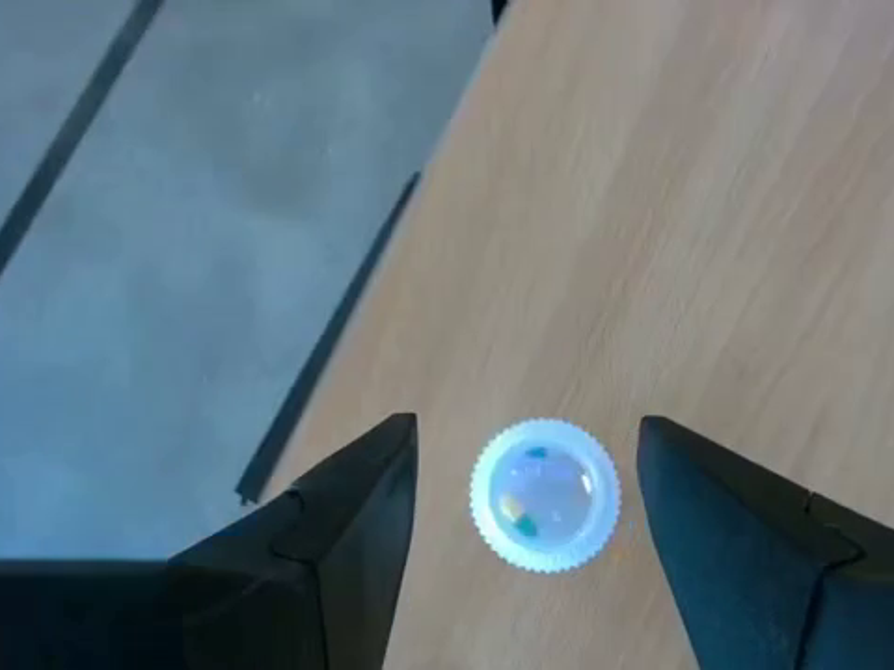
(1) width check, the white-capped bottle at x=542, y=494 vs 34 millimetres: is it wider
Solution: yes
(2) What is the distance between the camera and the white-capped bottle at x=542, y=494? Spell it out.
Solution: one hundred eighty-two millimetres
